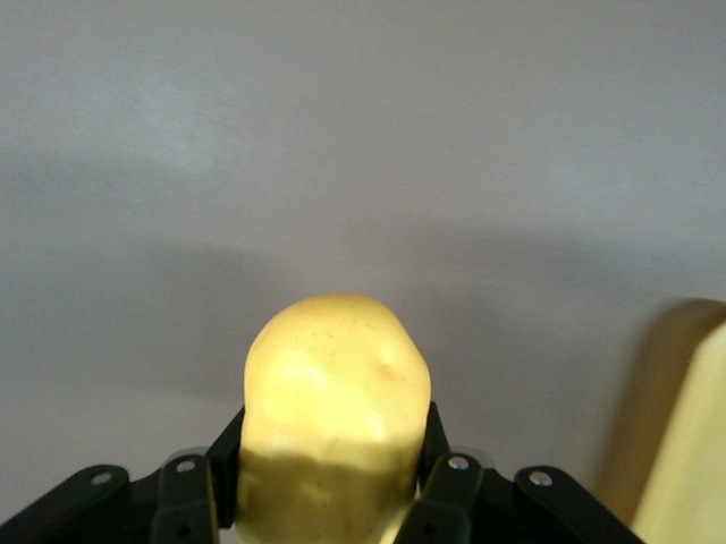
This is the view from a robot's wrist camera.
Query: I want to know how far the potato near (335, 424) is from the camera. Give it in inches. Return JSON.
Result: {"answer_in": 5}
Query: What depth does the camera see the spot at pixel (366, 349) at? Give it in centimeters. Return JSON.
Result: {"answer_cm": 13}
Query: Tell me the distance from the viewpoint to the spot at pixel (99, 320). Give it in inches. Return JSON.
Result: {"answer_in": 11}
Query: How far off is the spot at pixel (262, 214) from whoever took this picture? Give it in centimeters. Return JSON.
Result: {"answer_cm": 26}
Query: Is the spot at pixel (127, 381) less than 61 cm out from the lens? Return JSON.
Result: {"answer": true}
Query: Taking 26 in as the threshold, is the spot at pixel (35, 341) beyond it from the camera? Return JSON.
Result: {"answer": false}
